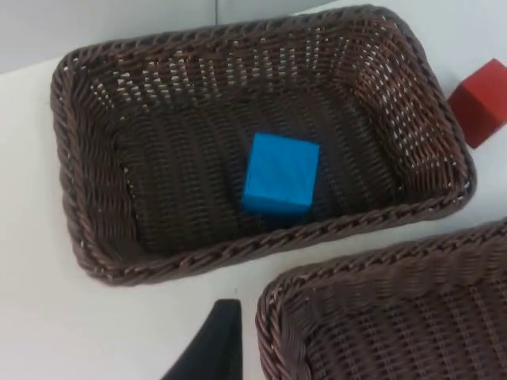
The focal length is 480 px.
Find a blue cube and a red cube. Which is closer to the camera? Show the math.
Blue cube: pixel (280, 174), depth ≈ 34.9 cm
Red cube: pixel (480, 110), depth ≈ 41.7 cm
Comparison: 34.9 < 41.7
Closer to the camera: blue cube
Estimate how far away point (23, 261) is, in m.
0.377
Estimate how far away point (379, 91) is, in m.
0.426
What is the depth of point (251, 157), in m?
0.350
